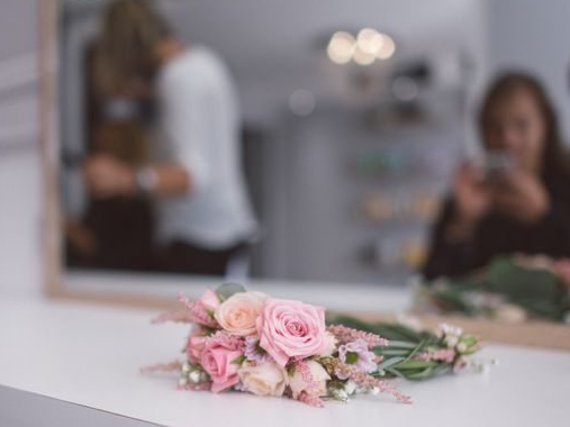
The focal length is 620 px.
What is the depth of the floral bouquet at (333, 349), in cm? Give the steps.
Edge pixels: (153, 322), (472, 360)
True size ≈ 25.7 cm
Apparent size = √((472 − 153)² + (360 − 322)²) = 321 px
Distance = focal length × true size ÷ apparent size = 620 × 25.7 ÷ 321 = 49.6 cm
